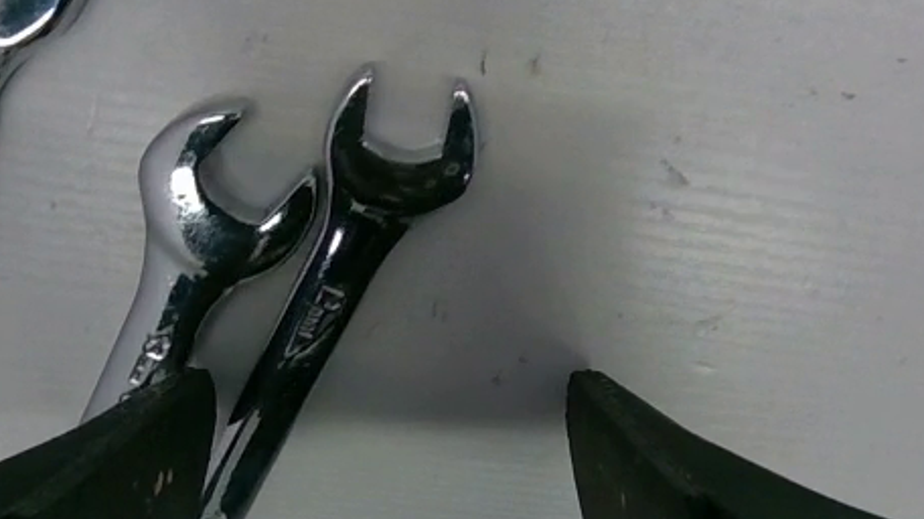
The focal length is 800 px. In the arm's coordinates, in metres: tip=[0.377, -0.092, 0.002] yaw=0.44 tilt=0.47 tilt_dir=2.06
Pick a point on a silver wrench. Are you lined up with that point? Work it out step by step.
Silver wrench: pixel (205, 248)
Going straight down, the gripper lands at: (389, 384)
Offset right in the picture: about -0.031 m
Offset up in the picture: about 0.029 m
Picture right, in the arm's axes = (cos(yaw), sin(yaw)) = (cos(0.44), sin(0.44)) = (0.905, 0.426)
Picture up, in the arm's axes = (-sin(yaw), cos(yaw)) = (-0.426, 0.905)
Move = offset right * picture right + offset up * picture up = -0.031 * (0.905, 0.426) + 0.029 * (-0.426, 0.905) = (-0.040, 0.013) m
New position = tip + move = (0.377, -0.092) + (-0.040, 0.013) = (0.337, -0.079) m
Length of the move = sqrt((-0.040)^2 + 0.013^2) = 0.042 m
Lined up (within 0.02 m)? 0.042 >= 0.02, so no
